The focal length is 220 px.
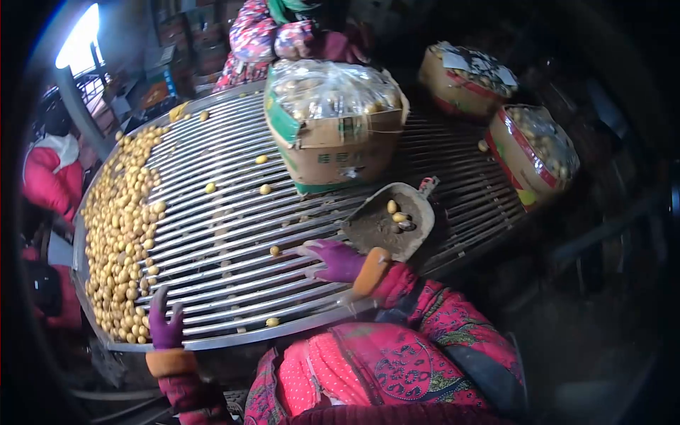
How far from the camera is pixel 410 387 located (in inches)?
6.07

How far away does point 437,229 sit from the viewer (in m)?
0.669

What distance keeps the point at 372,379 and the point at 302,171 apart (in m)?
0.468

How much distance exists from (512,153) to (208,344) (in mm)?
1179

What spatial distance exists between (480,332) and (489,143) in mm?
934

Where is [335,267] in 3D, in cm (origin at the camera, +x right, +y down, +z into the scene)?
(-2.9, 9.8, 40.6)

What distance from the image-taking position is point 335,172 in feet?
1.778

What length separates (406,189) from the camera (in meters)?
0.607

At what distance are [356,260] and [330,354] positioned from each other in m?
0.185

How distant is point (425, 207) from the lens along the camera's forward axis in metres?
0.596

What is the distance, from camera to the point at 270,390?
0.218m

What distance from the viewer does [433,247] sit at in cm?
66.6

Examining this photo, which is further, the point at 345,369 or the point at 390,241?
the point at 390,241

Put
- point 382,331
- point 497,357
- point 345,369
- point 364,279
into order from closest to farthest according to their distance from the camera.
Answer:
1. point 497,357
2. point 345,369
3. point 382,331
4. point 364,279

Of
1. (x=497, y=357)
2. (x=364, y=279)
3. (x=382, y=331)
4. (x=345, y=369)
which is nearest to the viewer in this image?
(x=497, y=357)

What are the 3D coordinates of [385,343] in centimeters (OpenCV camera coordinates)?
(4.3, 15.8, 23.5)

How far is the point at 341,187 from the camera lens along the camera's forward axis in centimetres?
66.3

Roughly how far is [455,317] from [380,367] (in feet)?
0.503

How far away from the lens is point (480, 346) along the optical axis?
18.4cm

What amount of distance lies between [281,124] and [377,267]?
0.365m

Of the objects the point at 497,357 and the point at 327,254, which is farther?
the point at 327,254

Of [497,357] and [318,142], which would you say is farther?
[318,142]

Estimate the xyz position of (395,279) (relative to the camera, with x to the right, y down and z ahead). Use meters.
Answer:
(0.080, 0.115, 0.379)
